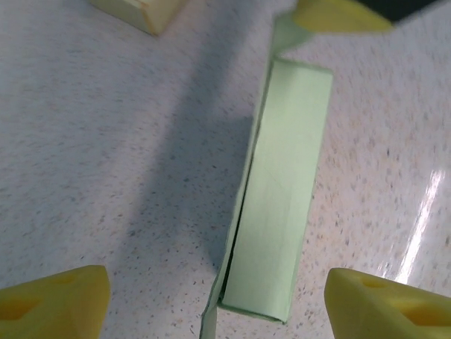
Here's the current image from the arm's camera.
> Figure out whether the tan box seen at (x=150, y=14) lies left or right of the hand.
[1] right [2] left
2
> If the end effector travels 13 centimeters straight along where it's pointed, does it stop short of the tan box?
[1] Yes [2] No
1
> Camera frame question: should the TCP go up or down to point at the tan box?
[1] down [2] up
2
